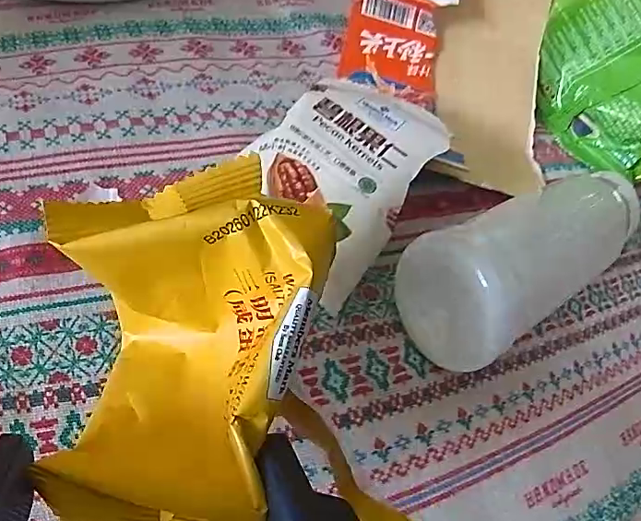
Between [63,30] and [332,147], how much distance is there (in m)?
0.17

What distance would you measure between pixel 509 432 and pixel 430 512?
49mm

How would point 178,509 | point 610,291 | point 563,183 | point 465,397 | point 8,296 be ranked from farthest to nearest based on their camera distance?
point 610,291 → point 563,183 → point 465,397 → point 8,296 → point 178,509

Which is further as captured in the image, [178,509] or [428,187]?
[428,187]

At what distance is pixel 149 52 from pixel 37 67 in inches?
2.28

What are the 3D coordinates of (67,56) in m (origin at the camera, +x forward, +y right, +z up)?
(0.250, -0.119, 0.105)

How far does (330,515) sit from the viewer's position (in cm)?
8.7

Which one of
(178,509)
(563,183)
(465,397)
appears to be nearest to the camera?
(178,509)

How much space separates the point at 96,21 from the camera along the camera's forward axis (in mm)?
274

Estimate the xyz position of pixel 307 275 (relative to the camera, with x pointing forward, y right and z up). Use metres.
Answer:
(0.102, -0.002, -0.003)

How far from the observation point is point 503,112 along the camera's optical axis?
12.39 inches

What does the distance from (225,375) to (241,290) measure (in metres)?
0.02

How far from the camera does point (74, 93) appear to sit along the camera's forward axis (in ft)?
0.77

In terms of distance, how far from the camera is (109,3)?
28.8 cm

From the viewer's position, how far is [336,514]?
0.09 metres

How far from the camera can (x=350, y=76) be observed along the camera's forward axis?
298 millimetres

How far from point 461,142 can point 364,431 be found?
0.17m

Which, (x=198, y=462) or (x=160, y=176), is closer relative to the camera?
(x=198, y=462)

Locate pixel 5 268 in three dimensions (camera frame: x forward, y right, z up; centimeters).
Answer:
(17.2, -10.6, -0.2)

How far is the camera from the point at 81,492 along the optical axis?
96 millimetres

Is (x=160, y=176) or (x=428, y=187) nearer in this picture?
(x=160, y=176)

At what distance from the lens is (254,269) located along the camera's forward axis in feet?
0.34

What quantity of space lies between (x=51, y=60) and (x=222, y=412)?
0.725 ft
